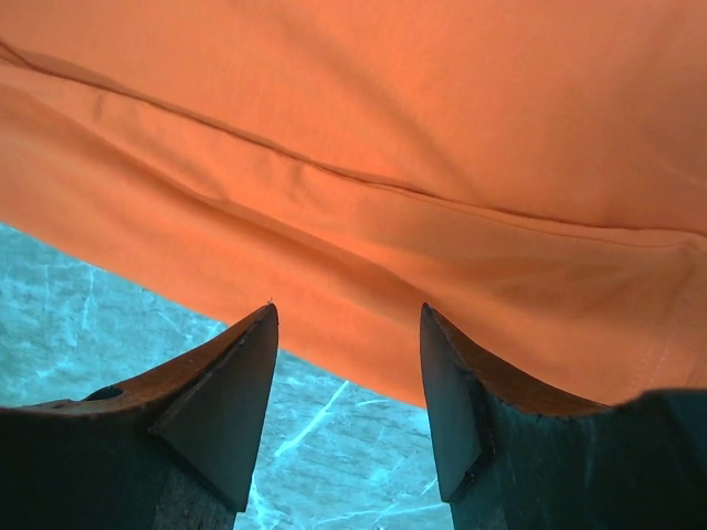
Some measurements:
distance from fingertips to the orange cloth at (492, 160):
8.5 cm.
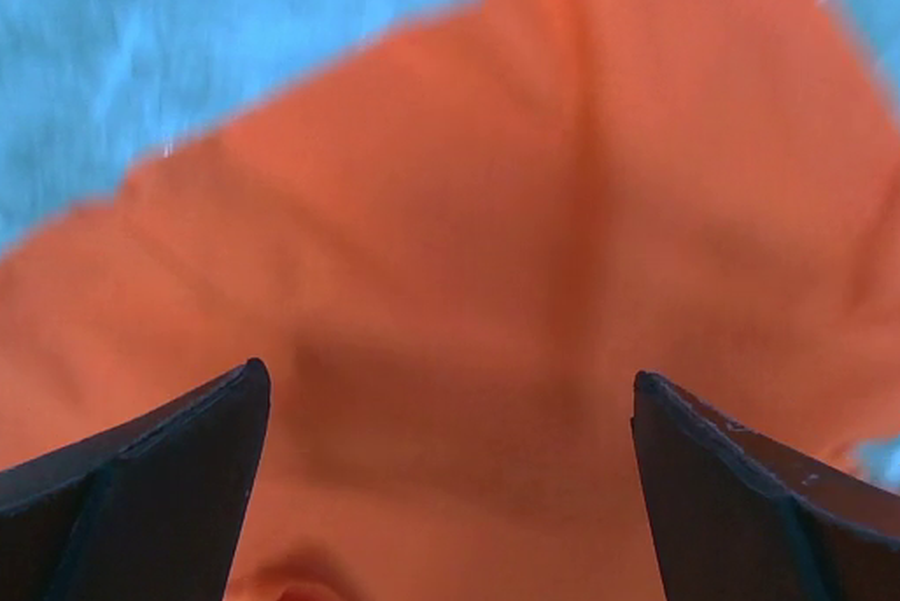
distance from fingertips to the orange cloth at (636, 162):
7.7 cm.
